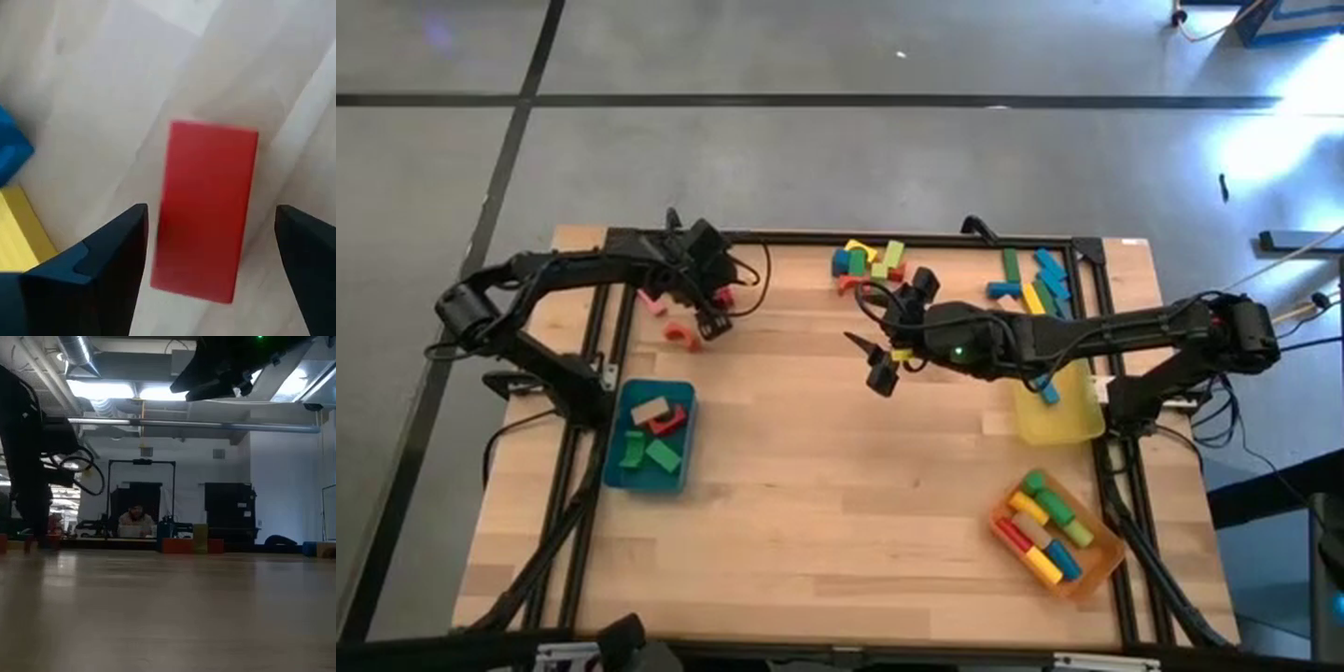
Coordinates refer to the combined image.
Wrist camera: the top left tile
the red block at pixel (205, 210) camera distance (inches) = 4.1
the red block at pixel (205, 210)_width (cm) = 2.9
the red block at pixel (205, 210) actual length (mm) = 60
